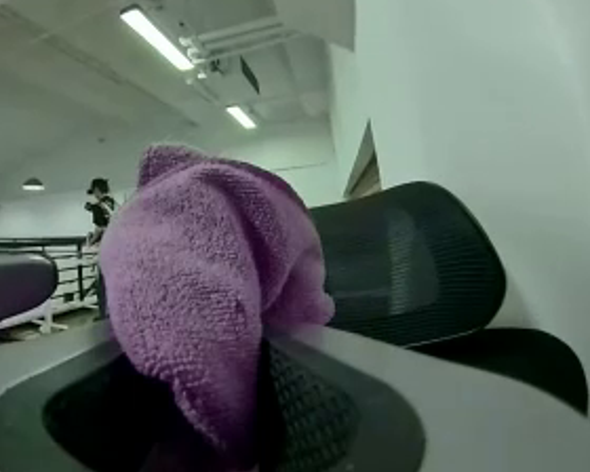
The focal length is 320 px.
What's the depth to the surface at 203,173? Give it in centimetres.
10.1 cm
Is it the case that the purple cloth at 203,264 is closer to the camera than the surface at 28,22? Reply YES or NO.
YES
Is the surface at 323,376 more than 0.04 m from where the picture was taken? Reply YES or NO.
YES
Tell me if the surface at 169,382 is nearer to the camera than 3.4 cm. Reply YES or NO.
NO
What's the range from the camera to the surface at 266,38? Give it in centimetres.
260.0 cm
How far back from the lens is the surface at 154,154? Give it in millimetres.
105 mm
